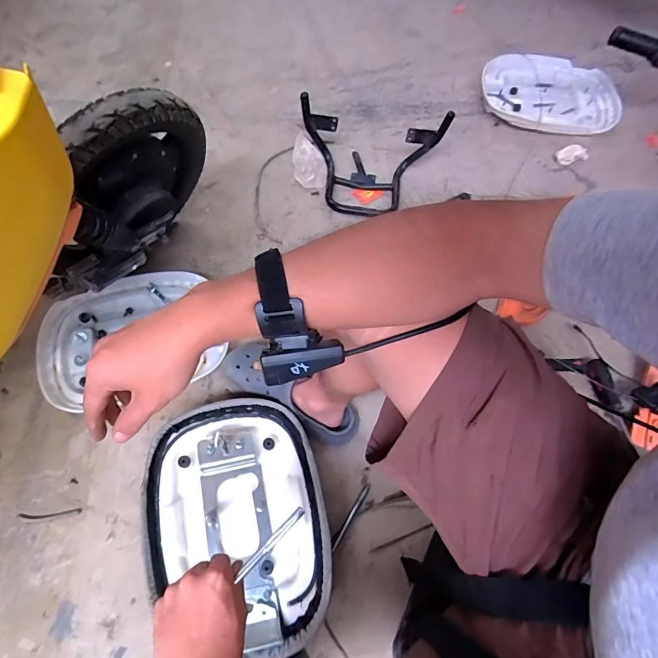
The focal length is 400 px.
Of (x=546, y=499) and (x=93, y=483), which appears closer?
(x=546, y=499)

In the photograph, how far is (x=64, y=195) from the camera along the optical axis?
0.42 meters

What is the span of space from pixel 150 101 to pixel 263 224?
38.5 cm

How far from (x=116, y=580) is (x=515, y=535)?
0.61 meters

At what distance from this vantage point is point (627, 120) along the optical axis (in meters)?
1.24

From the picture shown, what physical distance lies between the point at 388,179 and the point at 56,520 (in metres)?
1.05

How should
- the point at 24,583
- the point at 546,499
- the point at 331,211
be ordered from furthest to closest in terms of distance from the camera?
the point at 331,211
the point at 24,583
the point at 546,499

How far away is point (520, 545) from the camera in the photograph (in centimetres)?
36.0

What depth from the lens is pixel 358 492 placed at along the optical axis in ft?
2.33

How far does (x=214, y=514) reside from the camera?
0.60 meters

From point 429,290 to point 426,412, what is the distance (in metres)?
0.13

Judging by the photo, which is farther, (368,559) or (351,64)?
(351,64)

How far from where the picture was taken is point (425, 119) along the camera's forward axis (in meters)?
1.21

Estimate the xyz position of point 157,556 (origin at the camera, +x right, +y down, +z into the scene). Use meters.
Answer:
(-0.253, 0.336, 0.547)

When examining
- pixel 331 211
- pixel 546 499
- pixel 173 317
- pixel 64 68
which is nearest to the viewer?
pixel 173 317

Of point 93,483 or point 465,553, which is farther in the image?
point 93,483

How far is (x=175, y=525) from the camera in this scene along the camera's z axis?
0.58m

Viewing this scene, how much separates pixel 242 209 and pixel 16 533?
78.7 centimetres

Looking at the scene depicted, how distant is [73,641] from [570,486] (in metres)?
0.71

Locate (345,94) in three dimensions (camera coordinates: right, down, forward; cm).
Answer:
(3.8, -65.3, 118.8)

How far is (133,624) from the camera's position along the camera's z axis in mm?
569

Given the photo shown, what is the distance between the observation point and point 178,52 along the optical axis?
1.12 meters

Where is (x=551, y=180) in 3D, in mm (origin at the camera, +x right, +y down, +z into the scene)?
(563, -375, 1129)
